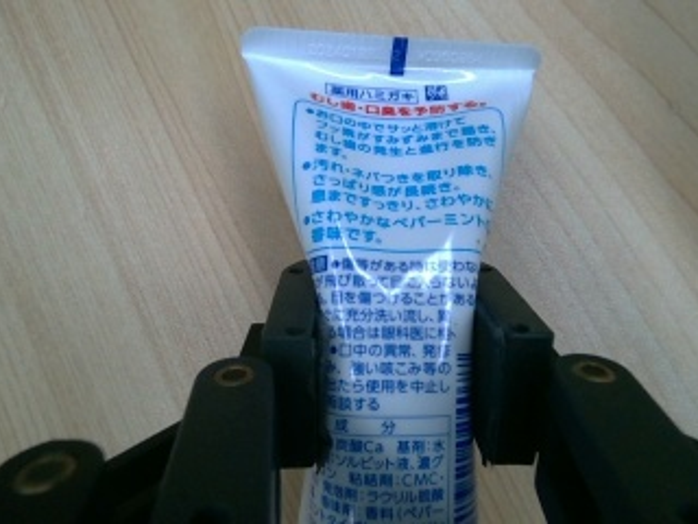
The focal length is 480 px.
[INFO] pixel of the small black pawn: not found
[INFO] white tube (x, y): (x=389, y=219)
[INFO] depth difference (the spot at pixel (x=107, y=337) farther than the spot at pixel (x=398, y=186)) (m): 0.040
